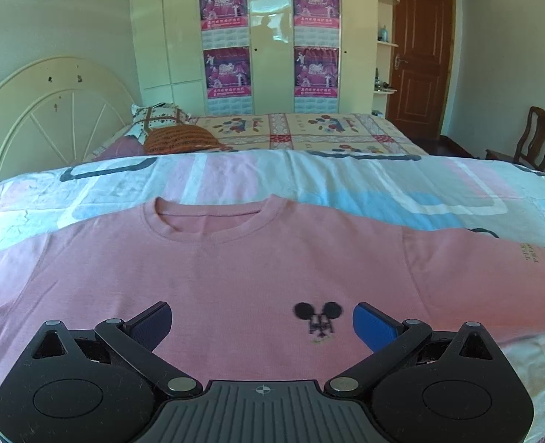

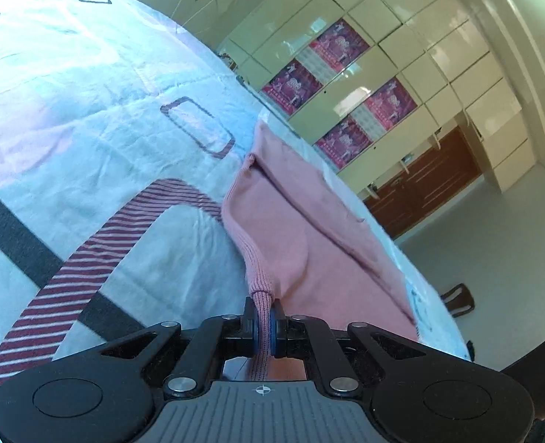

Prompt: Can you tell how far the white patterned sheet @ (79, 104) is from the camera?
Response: 7.4 in

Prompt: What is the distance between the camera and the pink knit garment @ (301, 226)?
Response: 14.4 in

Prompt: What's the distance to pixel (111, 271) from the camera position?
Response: 5.8 in

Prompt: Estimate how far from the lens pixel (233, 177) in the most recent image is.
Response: 12.5 in

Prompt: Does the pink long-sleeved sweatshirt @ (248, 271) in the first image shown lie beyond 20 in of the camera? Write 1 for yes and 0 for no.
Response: 0

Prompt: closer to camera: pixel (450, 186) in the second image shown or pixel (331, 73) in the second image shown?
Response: pixel (331, 73) in the second image shown

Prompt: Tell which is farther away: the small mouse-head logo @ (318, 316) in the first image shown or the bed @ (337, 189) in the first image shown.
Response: the bed

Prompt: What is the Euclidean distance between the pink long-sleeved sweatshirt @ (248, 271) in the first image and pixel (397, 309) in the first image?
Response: 6.3 in

